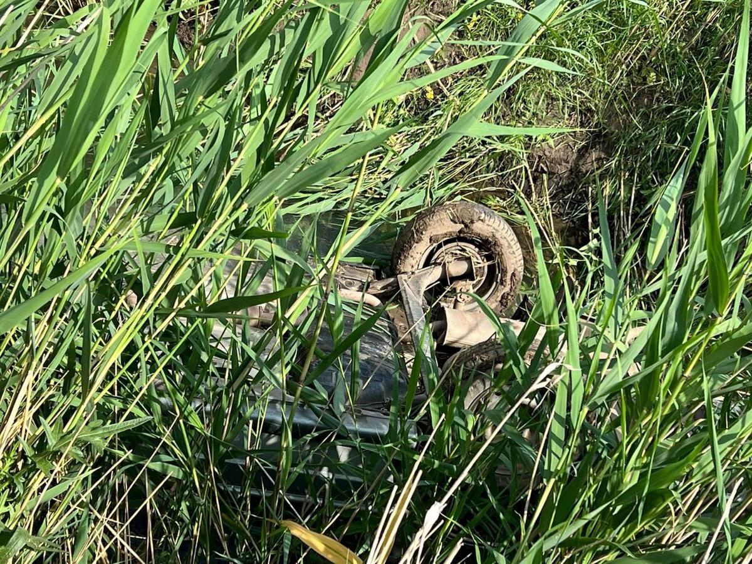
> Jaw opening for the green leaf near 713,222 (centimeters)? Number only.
3
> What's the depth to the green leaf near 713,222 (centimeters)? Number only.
308
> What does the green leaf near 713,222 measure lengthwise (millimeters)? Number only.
527
